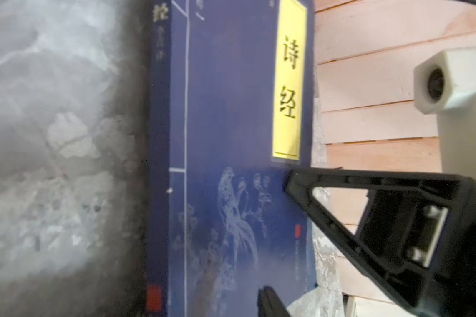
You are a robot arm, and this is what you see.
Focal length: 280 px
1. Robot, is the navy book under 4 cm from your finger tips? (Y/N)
N
